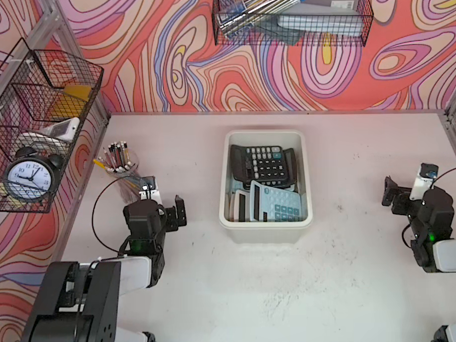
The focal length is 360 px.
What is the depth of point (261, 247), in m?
0.928
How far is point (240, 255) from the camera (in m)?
0.918
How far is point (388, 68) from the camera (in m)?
1.151
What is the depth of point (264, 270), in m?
0.899
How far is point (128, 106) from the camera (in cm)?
123.8
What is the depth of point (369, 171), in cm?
115.9
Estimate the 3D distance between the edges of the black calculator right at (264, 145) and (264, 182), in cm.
11.2
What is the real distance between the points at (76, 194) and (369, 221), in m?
0.847
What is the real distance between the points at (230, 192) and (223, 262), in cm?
18.0
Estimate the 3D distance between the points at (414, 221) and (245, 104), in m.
0.657
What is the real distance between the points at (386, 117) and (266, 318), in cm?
77.1
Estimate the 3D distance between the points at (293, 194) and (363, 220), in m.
0.210
